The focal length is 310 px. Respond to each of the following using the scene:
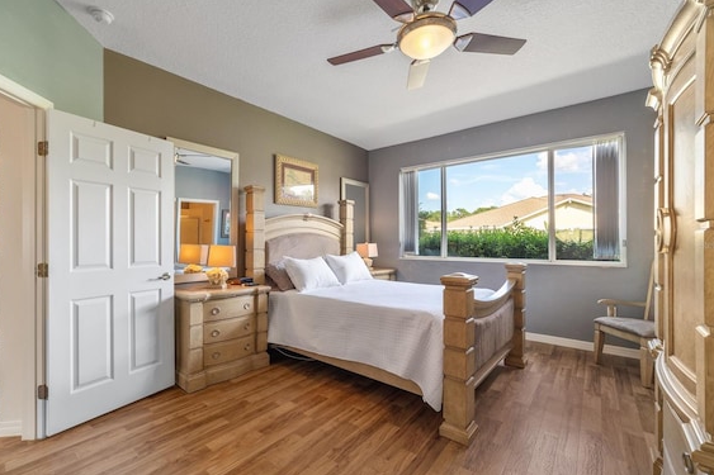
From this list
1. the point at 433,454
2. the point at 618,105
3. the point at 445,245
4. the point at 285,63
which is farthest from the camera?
the point at 445,245

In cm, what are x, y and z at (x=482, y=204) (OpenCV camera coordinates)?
(173, -45, 451)

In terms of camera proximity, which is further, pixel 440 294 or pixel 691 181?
pixel 440 294

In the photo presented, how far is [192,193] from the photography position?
2.97 meters

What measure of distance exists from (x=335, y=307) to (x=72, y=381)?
1851 mm

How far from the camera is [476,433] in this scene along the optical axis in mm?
1999

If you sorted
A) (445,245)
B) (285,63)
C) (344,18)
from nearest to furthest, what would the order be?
1. (344,18)
2. (285,63)
3. (445,245)

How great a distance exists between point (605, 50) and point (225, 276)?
3.78 meters

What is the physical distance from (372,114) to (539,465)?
3.64 m

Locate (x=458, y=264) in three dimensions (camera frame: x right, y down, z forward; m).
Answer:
(1.41, 0.38, 4.52)

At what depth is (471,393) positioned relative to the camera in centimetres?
198

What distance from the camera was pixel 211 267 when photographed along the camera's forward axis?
308cm

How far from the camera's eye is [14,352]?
72.4 inches

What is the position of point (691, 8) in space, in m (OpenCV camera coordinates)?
(1.03, -0.71, 1.05)

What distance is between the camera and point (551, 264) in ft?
12.7

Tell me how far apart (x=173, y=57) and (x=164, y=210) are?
4.38ft

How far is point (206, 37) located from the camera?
7.78 ft

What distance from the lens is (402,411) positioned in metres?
2.27

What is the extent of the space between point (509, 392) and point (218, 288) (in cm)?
264

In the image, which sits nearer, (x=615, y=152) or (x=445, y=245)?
(x=615, y=152)

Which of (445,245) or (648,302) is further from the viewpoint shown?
(445,245)

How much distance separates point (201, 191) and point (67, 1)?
5.14 feet

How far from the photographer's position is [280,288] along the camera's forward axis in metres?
3.22
